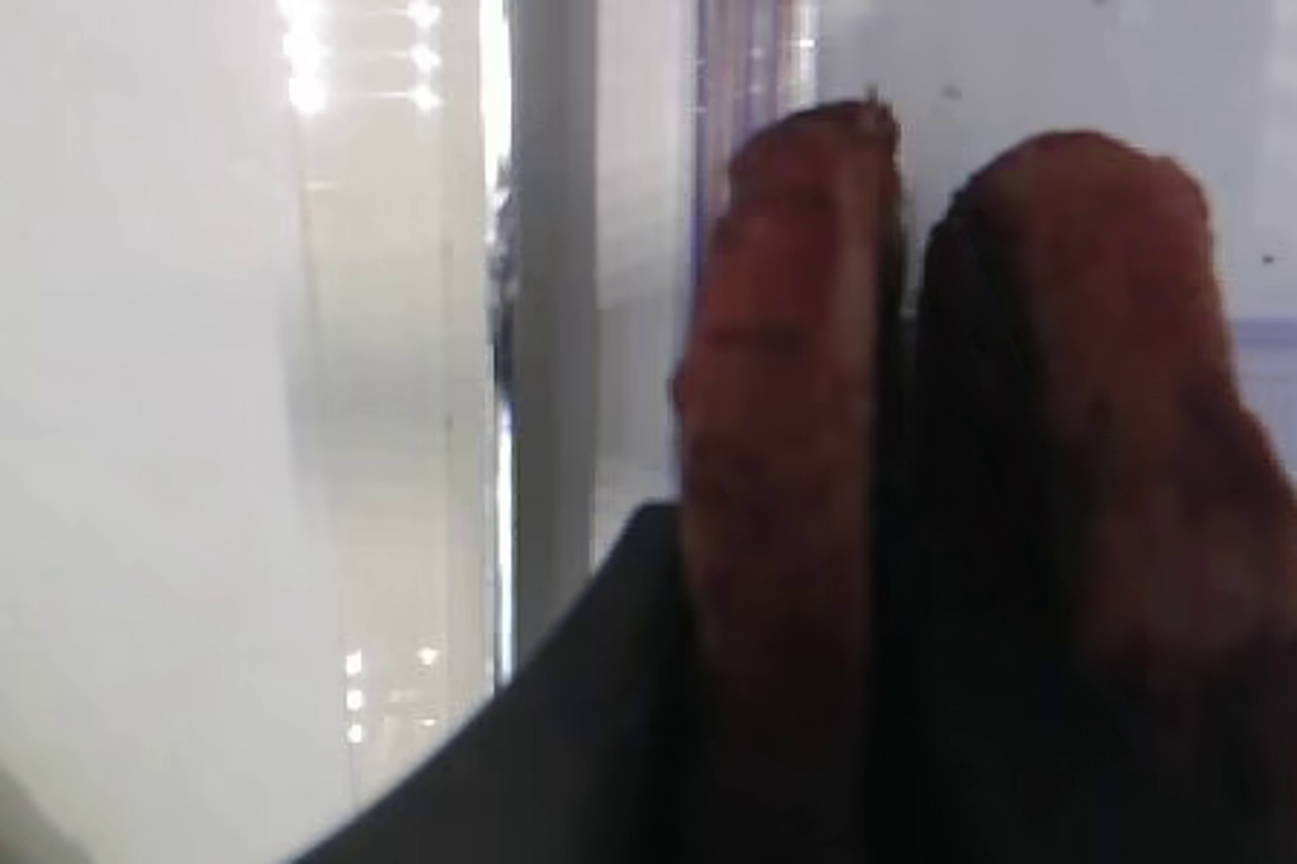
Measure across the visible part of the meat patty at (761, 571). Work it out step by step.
Actual size ≈ 1.2 cm
Opposite edges: (686, 567), (867, 578)
Size in the image = √((867 − 686)² + (578 − 567)²) = 181 px
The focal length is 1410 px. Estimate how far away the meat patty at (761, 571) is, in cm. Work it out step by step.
Depth = focal length × actual size ÷ size in the image = 1410 × 1.2 ÷ 181 = 9.3 cm
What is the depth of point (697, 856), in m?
0.10
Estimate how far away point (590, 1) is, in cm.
16.5
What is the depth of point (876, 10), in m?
0.17
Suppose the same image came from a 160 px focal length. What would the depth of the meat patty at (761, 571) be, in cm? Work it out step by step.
Depth = focal length × actual size ÷ size in the image = 160 × 1.2 ÷ 181 = 1.1 cm
